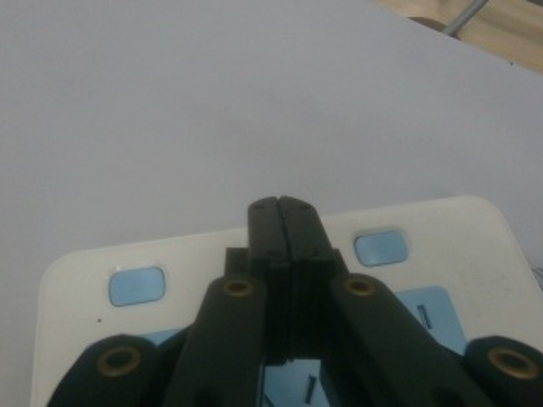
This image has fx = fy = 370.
Prompt: Roughly how far is the point at (345, 78) from the power strip at (445, 229) in the actual scene? I need it in centimetres. Round it.
Response: about 11 cm

Prompt: Roughly how far is the point at (109, 41) from the point at (223, 175) in the actual scene? I need it in centimetres. Round it.
Response: about 11 cm

Prompt: Roughly how far is the point at (75, 77) from the point at (289, 299) in the actual scene? I need it in centimetres. Round it.
Response: about 18 cm

Prompt: Roughly how far is the point at (345, 245) from the point at (494, 109) in the actual scene? I need it in centimetres. Round it.
Response: about 14 cm

Prompt: What's the z-distance of the power strip at (445, 229) from the camera? I need it in centimetres. Round it.
Response: about 14 cm

Prompt: Find the distance between the point at (289, 299) and the camera. I need it in centimetres. Round it.
Response: about 8 cm

